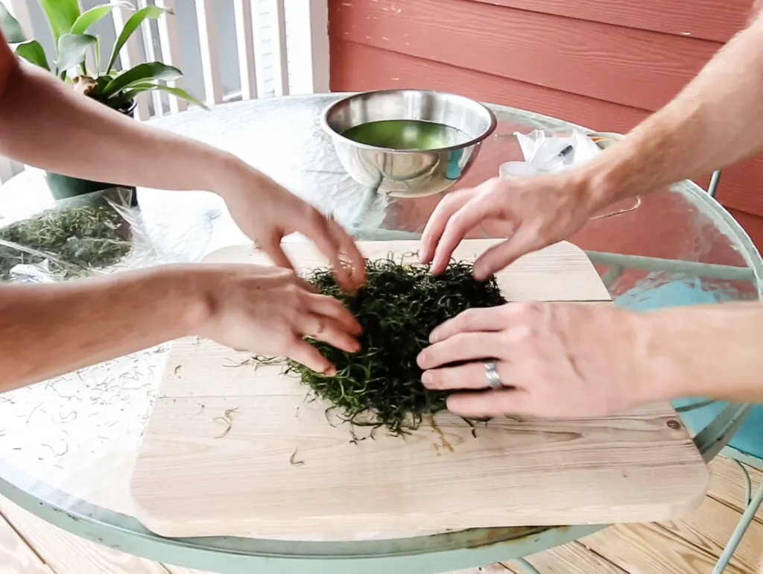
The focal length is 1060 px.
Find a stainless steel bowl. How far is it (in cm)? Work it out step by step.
Position in the image: (408, 161)
Opposite edges: (331, 139), (484, 138)
Span in pixels = √((484 - 331)² + (139 - 138)²) = 153 px
Physical span ≈ 19.0 cm
Distance = focal length · physical span / span in pixels = 1060 · 19.0 / 153 = 131.6 cm
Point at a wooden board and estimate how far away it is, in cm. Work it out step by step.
Position in the image: (396, 469)
Opposite edges: (140, 455), (690, 446)
Span in pixels = √((690 - 140)² + (455 - 446)²) = 550 px
Physical span ≈ 50.6 cm
Distance = focal length · physical span / span in pixels = 1060 · 50.6 / 550 = 97.5 cm
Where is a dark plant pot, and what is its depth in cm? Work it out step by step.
Position in the image: (86, 185)
Opposite edges: (54, 198), (136, 106)
Span in pixels = √((136 - 54)² + (198 - 106)²) = 123 px
Physical span ≈ 15.5 cm
Distance = focal length · physical span / span in pixels = 1060 · 15.5 / 123 = 133.6 cm
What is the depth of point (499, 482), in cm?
95.5
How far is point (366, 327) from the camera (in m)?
1.058
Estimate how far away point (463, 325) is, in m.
0.998
